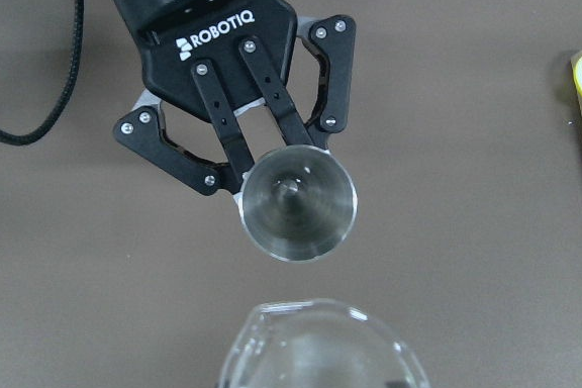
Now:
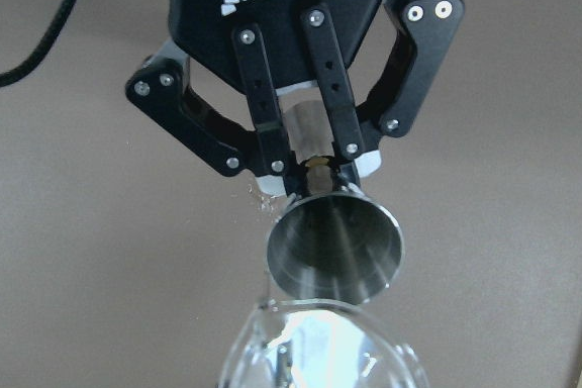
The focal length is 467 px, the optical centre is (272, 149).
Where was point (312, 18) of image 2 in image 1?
[247, 46]
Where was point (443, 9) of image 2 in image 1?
[340, 26]
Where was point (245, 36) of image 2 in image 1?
[200, 70]
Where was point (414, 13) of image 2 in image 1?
[320, 33]
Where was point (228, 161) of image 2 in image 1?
[206, 179]
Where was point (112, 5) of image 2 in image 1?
[101, 138]
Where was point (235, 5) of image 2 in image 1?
[190, 51]
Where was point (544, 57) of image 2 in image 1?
[471, 105]
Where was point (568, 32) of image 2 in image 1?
[483, 83]
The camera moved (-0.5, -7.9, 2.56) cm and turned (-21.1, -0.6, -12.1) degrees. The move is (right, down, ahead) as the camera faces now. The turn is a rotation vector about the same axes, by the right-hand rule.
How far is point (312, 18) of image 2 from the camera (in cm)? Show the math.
Same point in image 1: (247, 46)
Lens distortion: small
With the camera's turn undone = (247, 46) rotated by (21.1, 0.6, 12.1) degrees = (294, -162)
Disparity in y = -162 - 18 = -180 px
Pixels from centre = -162 - 149 = -311 px
Depth = (focal length * move down - pixels from centre * move ahead) / disparity = (467 * (-7.9) - (-311) * 2.56) / (-180) = (-3689.3 - (-796.16)) / (-180) = -2893.14 / (-180) = 16.1 cm
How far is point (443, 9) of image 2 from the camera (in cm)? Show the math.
Same point in image 1: (340, 26)
Lens distortion: small
With the camera's turn undone = (340, 26) rotated by (21.1, 0.6, 12.1) degrees = (407, -165)
Disparity in y = -165 - 9 = -174 px
Pixels from centre = -165 - 149 = -314 px
Depth = (focal length * move down - pixels from centre * move ahead) / disparity = (467 * (-7.9) - (-314) * 2.56) / (-174) = (-3689.3 - (-803.84)) / (-174) = -2885.46 / (-174) = 16.6 cm
